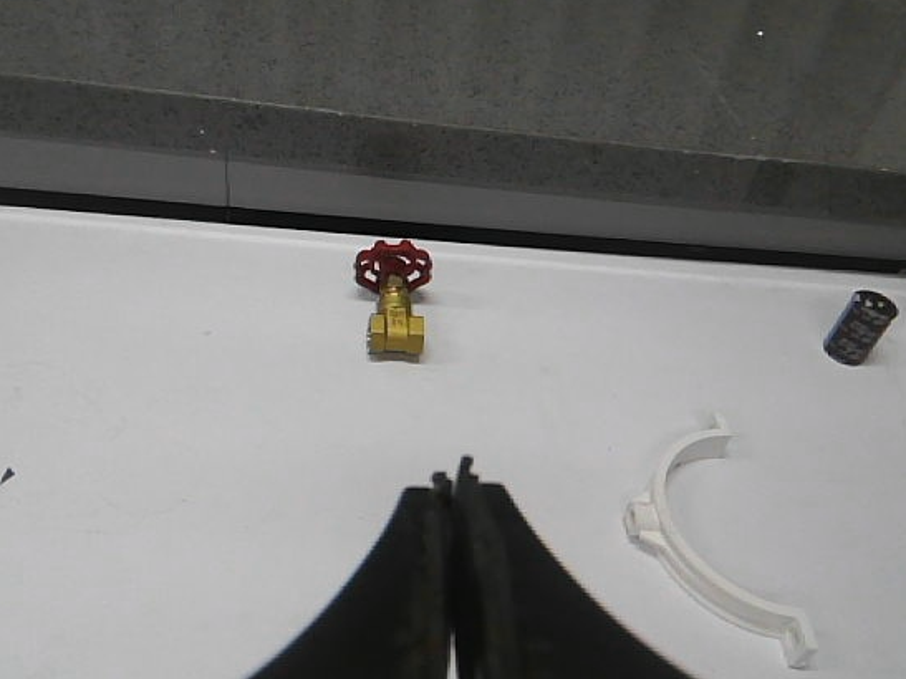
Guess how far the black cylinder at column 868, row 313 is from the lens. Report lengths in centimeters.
55.4 cm.
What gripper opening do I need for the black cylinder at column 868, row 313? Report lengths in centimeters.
2.8 cm.
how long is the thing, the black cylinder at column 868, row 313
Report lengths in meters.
0.053 m.
